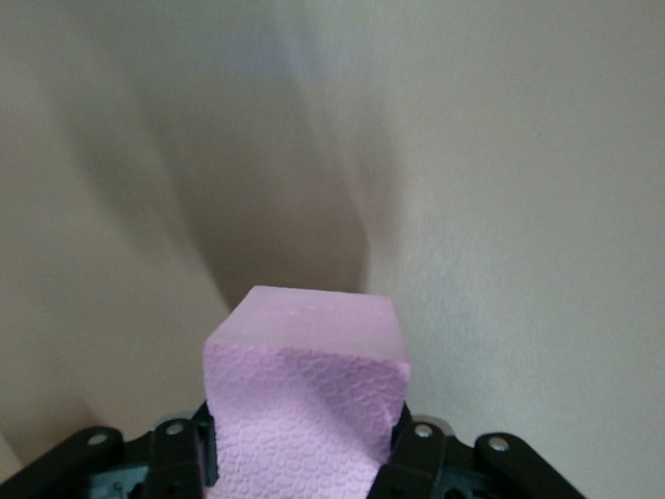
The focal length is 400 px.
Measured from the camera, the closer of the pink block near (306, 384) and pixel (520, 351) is the pink block near (306, 384).
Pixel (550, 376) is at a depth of 21.8 cm.
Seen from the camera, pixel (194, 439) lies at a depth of 10.9 cm.
